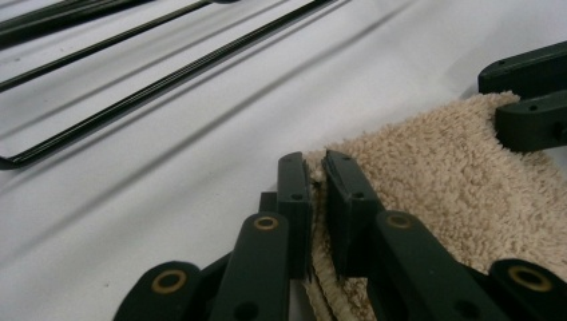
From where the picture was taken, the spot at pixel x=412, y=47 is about 16.0cm away.
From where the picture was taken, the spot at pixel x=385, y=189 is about 10.2cm away.
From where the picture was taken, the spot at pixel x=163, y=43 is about 12.7cm away.
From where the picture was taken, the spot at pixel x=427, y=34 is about 16.6cm away.
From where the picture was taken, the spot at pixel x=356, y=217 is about 7.2cm away.
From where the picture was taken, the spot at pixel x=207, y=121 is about 11.8cm away.
